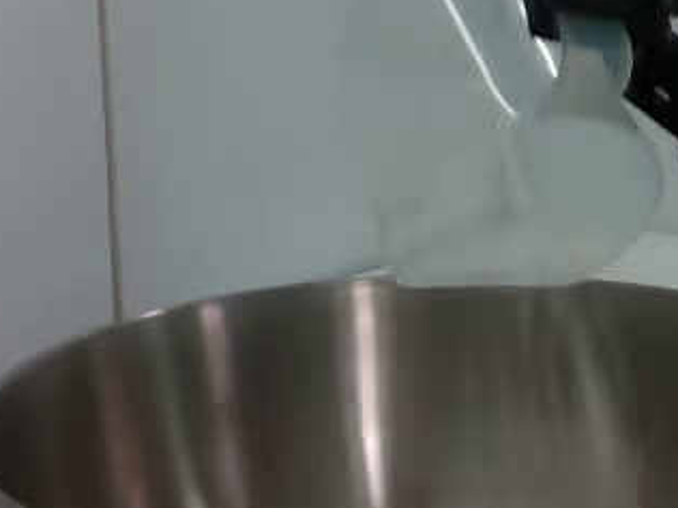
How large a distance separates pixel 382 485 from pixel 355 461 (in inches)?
0.42

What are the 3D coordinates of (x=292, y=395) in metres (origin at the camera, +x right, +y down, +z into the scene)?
(-0.013, 0.041, 0.381)

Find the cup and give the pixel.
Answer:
(535, 153)

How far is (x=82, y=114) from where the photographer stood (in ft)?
2.14

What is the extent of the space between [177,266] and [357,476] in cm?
34.8

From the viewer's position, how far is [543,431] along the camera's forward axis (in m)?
0.38

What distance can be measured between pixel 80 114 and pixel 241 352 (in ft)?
1.01

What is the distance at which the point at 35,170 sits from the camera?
63.3 centimetres

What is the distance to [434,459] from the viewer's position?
38.9cm

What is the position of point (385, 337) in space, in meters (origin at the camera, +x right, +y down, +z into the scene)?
(0.014, 0.025, 0.393)

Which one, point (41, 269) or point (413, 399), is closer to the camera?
point (413, 399)

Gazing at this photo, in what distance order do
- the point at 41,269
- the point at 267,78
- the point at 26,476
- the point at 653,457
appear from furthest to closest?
the point at 267,78 → the point at 41,269 → the point at 653,457 → the point at 26,476

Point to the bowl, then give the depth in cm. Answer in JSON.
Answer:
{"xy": [447, 504], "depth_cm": 38.7}

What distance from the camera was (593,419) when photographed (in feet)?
1.24

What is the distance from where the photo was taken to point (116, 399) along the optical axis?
340mm

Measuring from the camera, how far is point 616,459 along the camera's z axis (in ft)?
1.22

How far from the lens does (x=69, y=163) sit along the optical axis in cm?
64.9

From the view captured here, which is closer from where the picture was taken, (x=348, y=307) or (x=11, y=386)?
(x=11, y=386)
